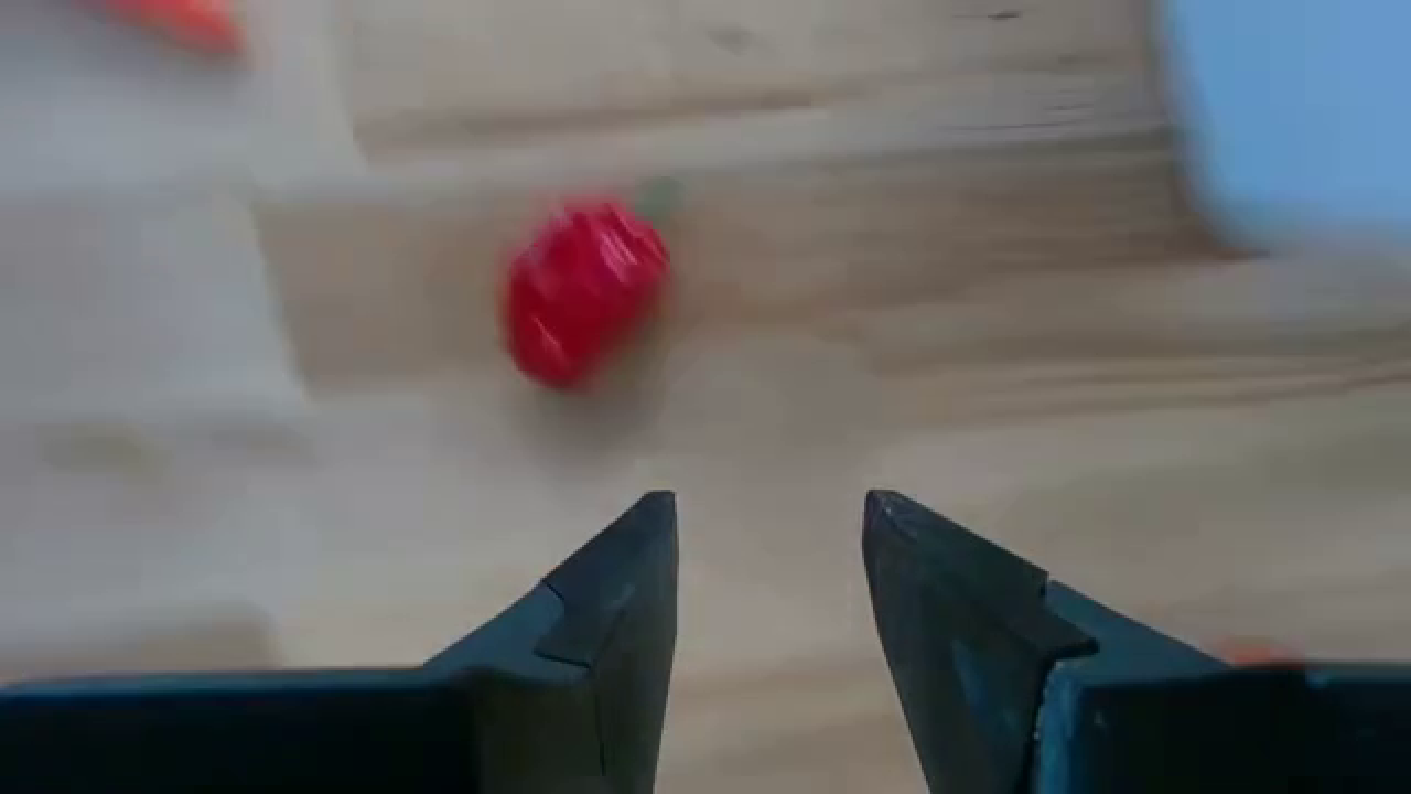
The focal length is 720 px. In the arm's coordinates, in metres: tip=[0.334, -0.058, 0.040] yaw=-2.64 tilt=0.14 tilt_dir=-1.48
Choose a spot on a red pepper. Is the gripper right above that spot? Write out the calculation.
Red pepper: at (589, 267)
Going straight down, the gripper lands at: (754, 434)
Gap right in the picture: about -0.033 m
Gap up in the picture: about 0.036 m
Picture right, in the arm's axes = (cos(yaw), sin(yaw)) = (cos(-2.64), sin(-2.64)) = (-0.877, -0.481)
Picture up, in the arm's axes = (-sin(yaw), cos(yaw)) = (0.481, -0.877)
Move = gap right * picture right + gap up * picture up = -0.033 * (-0.877, -0.481) + 0.036 * (0.481, -0.877) = (0.046, -0.016) m
Target = tip + move = (0.334, -0.058) + (0.046, -0.016) = (0.380, -0.074) m
Length of the move = sqrt(0.046^2 + (-0.016)^2) = 0.049 m
Lined up (within 0.02 m)? 0.049 >= 0.02, so no
